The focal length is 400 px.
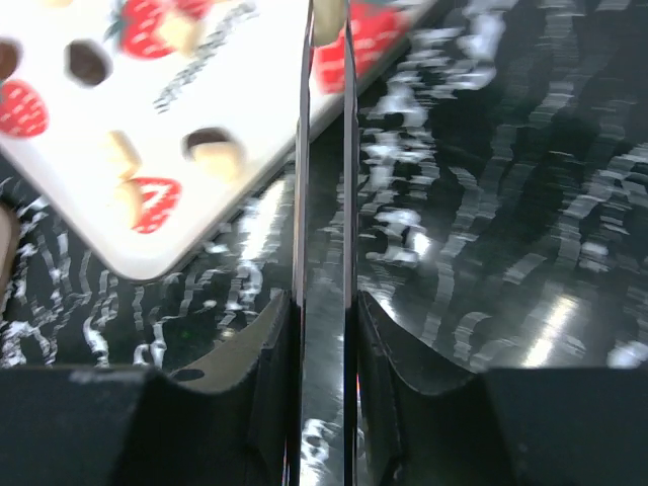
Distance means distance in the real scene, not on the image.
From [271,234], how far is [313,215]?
0.04 metres

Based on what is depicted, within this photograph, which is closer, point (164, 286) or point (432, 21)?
point (432, 21)

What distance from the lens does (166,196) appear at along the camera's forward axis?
0.32 meters

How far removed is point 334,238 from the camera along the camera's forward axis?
308mm

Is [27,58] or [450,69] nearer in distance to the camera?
[450,69]

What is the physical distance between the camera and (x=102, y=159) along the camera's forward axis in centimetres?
32.5

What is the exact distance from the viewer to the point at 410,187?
29.3 centimetres

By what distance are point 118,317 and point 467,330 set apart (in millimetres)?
298

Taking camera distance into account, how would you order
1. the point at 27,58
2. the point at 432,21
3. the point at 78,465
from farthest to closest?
1. the point at 27,58
2. the point at 432,21
3. the point at 78,465

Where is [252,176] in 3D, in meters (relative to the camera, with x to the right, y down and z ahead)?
(-0.058, -0.054, 0.305)

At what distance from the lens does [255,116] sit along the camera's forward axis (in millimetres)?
299

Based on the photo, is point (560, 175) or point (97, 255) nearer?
point (560, 175)

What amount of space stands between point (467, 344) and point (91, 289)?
325 mm

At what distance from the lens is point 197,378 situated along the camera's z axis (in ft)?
0.23

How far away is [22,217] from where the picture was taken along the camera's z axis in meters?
0.35

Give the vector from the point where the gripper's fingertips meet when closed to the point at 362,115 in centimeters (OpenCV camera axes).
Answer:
(2.7, -11.5, 14.0)

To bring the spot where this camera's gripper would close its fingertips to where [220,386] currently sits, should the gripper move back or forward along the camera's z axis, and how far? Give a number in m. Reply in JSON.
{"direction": "back", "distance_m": 0.085}

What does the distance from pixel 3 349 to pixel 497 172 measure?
0.47 metres

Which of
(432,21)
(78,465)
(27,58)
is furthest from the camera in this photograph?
(27,58)

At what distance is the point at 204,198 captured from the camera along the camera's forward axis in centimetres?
31.5

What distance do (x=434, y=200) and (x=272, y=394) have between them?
0.23 metres

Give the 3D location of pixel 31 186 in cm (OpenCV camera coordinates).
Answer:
(-26.1, -5.3, 34.5)

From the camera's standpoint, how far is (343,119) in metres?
0.29

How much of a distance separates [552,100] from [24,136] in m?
0.41

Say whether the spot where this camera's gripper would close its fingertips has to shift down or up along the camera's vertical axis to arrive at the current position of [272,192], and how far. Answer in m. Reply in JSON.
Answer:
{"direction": "up", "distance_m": 0.062}

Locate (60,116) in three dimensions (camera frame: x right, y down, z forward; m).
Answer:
(-0.222, -0.108, 0.325)

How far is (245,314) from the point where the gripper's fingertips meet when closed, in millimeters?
198
